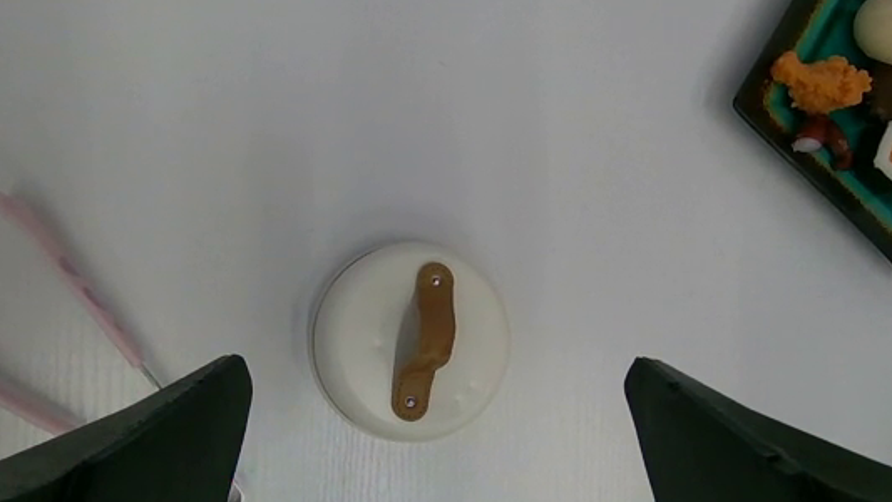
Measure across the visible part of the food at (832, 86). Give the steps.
Actual size ≈ 5.9 cm
Edge pixels: (777, 81), (867, 90)
Size in the image = √((867 − 777)² + (90 − 81)²) = 90 px
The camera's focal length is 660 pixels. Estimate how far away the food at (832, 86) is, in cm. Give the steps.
Distance from the camera = focal length × actual size / size in the image = 660 × 5.9 / 90 = 43.3 cm
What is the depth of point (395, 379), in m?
0.332
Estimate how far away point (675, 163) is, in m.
0.424
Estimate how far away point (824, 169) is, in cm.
44.4
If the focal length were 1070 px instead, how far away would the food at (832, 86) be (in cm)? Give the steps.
Distance from the camera = focal length × actual size / size in the image = 1070 × 5.9 / 90 = 70.1 cm
